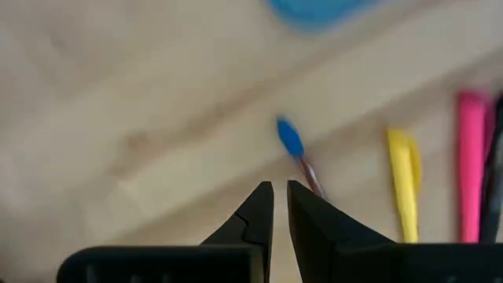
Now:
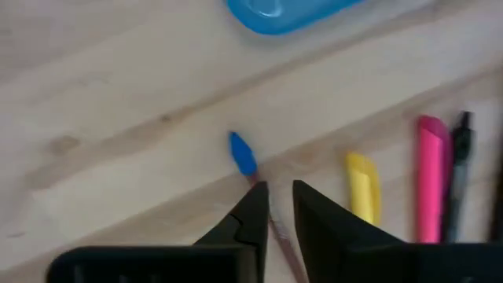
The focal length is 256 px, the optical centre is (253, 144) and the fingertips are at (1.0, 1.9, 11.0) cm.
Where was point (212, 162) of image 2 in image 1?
[262, 145]
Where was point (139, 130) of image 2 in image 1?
[198, 121]
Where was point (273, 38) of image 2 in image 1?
[311, 29]
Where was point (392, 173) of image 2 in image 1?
[433, 146]
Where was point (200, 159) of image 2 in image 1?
[252, 143]
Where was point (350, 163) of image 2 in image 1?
[390, 139]
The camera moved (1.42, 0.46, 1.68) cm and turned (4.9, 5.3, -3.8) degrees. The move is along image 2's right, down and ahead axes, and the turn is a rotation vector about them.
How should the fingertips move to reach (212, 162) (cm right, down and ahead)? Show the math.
Same point in image 1: (262, 145)
Lens distortion: small
With the camera's turn undone = (262, 145) rotated by (-4.9, -5.3, 3.8) degrees = (237, 167)
Shift in x = 237 - 212 = 25 px
Pixels from centre = 237 - 253 = -16 px
Depth = (focal length * move right - pixels from centre * move ahead) / shift = (256 * 1.42 - (-16) * 1.68) / 25 = (363.52 - (-26.88)) / 25 = 390.4 / 25 = 15.6 cm
Right of the camera = (x - centre x) * depth / focal length = (212 - 253) * 15.6 / 256 = -2.5 cm
Down from the camera = (y - centre y) * depth / focal length = (162 - 144) * 15.6 / 256 = 1.1 cm
From the fingertips = (right, down, depth) - fingertips = (-2.5, 1.1, 15.6) - (1.0, 1.9, 11.0) = (-3.5, -0.8, 4.6) cm
Would the fingertips close on that exact spot? no
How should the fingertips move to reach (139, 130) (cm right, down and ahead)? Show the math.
Same point in image 1: (198, 121)
Lens distortion: small
With the camera's turn undone = (198, 121) rotated by (-4.9, -5.3, 3.8) degrees = (174, 138)
Shift in x = 174 - 139 = 35 px
Pixels from centre = 174 - 253 = -79 px
Depth = (focal length * move right - pixels from centre * move ahead) / shift = (256 * 1.42 - (-79) * 1.68) / 35 = (363.52 - (-132.72)) / 35 = 496.24 / 35 = 14.2 cm
Right of the camera = (x - centre x) * depth / focal length = (139 - 253) * 14.2 / 256 = -6.3 cm
Down from the camera = (y - centre y) * depth / focal length = (130 - 144) * 14.2 / 256 = -0.8 cm
From the fingertips = (right, down, depth) - fingertips = (-6.3, -0.8, 14.2) - (1.0, 1.9, 11.0) = (-7.3, -2.7, 3.2) cm
Would the fingertips close on that exact spot? no
